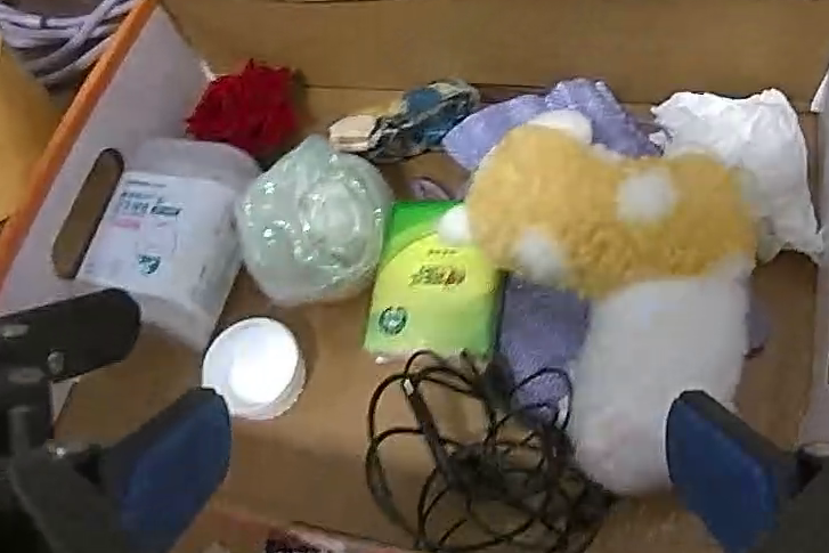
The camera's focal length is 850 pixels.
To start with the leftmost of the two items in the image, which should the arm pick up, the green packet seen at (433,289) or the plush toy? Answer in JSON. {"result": "the green packet"}
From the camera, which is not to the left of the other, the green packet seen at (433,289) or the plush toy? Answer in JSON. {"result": "the plush toy"}
